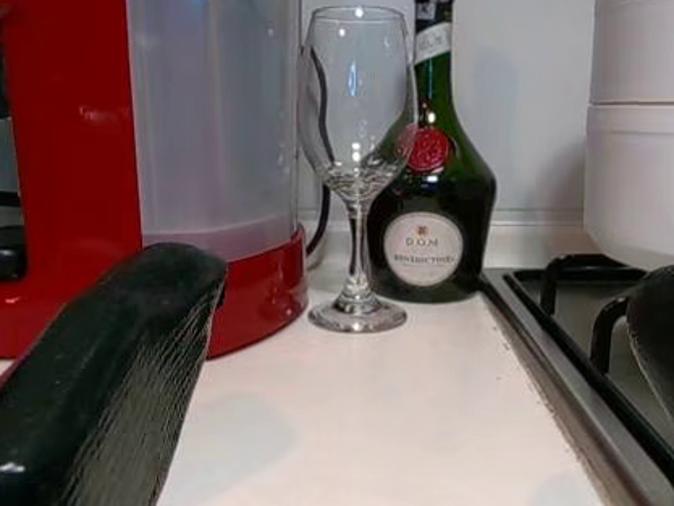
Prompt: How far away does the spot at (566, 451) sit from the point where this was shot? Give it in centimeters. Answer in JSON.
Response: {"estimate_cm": 26.8}

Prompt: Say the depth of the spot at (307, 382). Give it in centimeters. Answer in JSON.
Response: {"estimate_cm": 34.4}

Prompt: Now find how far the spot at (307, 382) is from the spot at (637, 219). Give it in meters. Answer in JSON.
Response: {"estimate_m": 0.208}

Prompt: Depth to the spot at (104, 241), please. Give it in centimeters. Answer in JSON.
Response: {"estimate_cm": 35.8}

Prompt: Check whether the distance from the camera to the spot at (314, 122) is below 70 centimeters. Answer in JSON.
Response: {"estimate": true}

